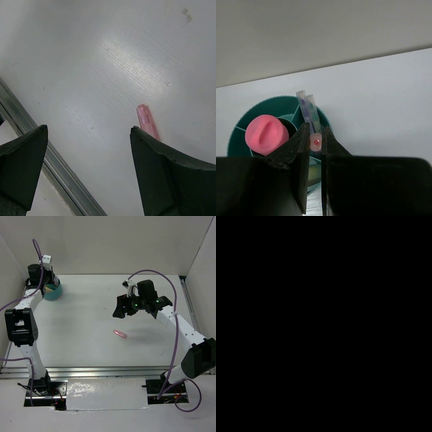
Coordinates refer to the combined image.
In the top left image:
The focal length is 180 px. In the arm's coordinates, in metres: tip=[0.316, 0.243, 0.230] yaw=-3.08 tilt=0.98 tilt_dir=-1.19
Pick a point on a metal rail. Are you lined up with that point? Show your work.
Metal rail: pixel (8, 96)
Going straight down, the gripper lands at: (139, 120)
Error right in the image ≈ -0.369 m
Error up in the image ≈ 0.061 m
Image right, in the arm's axes = (cos(yaw), sin(yaw)) = (cos(-3.08), sin(-3.08)) = (-0.998, -0.062)
Image up, in the arm's axes = (-sin(yaw), cos(yaw)) = (0.062, -0.998)
Move = error right × image right + error up × image up = -0.369 × (-0.998, -0.062) + 0.061 × (0.062, -0.998) = (0.372, -0.038) m
Target = tip + move = (0.316, 0.243) + (0.372, -0.038) = (0.688, 0.205) m
Distance to move = √(0.372² + (-0.038)²) = 0.374 m
Lined up (within 0.02 m)? 0.374 ≥ 0.02, so no
